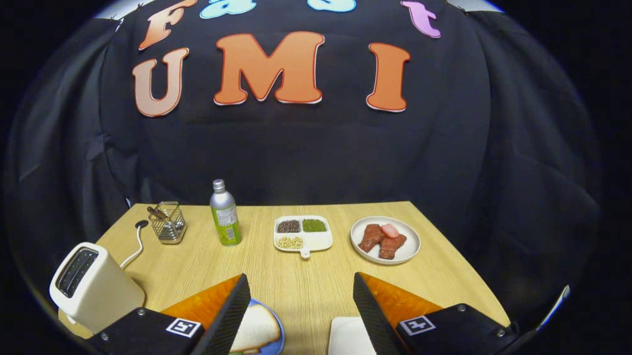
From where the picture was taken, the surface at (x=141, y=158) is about 27.4 in away.
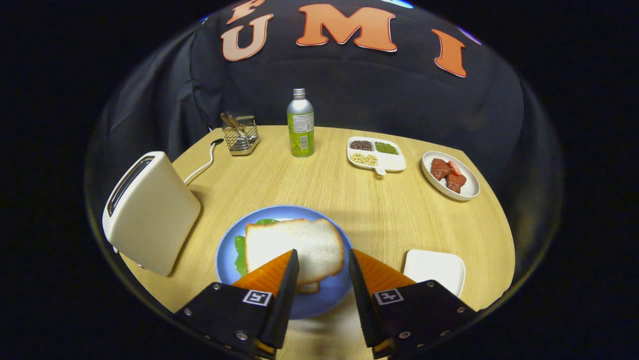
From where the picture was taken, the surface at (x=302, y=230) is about 8.6 in away.
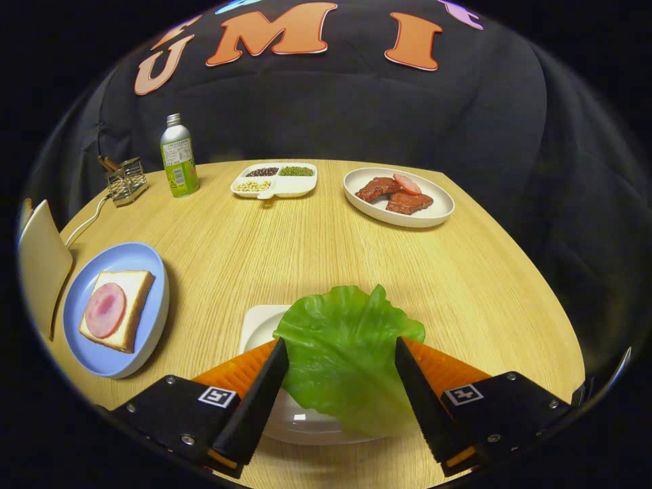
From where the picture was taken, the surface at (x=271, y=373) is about 3.9 in away.
